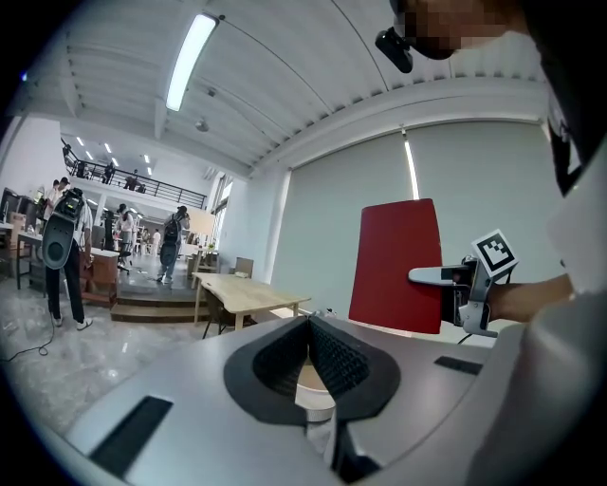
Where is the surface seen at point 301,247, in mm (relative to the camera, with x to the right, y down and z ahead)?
(-65, 25, 1789)

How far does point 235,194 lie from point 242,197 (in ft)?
1.68

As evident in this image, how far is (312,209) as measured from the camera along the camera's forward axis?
1.77 m

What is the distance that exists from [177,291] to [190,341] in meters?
1.21

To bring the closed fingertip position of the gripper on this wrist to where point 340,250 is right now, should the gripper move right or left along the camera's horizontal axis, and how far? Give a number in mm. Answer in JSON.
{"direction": "right", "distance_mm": 338}

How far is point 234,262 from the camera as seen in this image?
8.491 ft

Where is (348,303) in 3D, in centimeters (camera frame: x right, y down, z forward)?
(40.9, 56.3, 131.2)

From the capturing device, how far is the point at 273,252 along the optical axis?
2.05 m

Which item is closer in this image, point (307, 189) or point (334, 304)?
point (334, 304)

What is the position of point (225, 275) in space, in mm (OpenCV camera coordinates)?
(-1105, 415, 1789)

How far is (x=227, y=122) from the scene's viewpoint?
4.982ft

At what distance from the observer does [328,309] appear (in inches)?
49.08

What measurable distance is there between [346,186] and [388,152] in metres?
0.58

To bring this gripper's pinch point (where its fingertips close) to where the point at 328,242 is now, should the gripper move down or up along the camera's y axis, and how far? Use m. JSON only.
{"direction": "up", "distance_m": 0.084}

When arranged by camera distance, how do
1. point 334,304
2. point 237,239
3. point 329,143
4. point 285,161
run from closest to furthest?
point 334,304, point 329,143, point 285,161, point 237,239

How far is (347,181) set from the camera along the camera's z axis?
58.95 inches

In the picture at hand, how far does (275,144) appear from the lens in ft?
6.63

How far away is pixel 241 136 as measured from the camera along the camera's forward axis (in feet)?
5.95

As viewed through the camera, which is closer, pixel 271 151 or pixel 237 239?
pixel 271 151

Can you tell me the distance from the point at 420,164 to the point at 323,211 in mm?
1110

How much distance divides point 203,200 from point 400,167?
5.56 meters

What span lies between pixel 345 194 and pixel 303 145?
1.02 m

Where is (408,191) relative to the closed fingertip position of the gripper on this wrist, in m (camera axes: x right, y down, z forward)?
(0.899, -0.536, 0.972)

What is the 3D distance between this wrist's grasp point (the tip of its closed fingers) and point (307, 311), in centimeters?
164.5

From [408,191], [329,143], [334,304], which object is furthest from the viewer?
[329,143]

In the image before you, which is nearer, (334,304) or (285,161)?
(334,304)

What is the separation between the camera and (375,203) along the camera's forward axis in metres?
1.27
